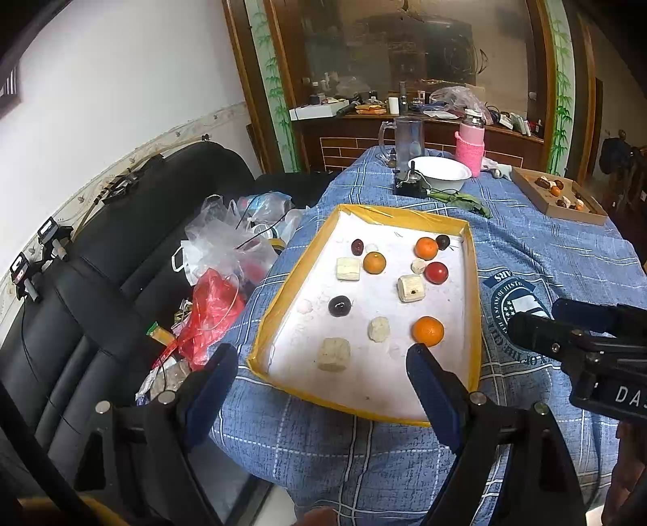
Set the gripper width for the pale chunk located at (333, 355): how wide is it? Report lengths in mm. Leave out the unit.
33

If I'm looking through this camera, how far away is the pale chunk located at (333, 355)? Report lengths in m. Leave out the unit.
0.247

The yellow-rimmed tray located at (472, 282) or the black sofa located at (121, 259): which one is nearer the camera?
yellow-rimmed tray

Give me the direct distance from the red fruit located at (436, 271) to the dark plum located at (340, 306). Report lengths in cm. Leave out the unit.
13.7

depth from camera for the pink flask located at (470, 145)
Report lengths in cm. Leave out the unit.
47.2

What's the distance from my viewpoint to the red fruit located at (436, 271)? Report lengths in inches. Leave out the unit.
12.1

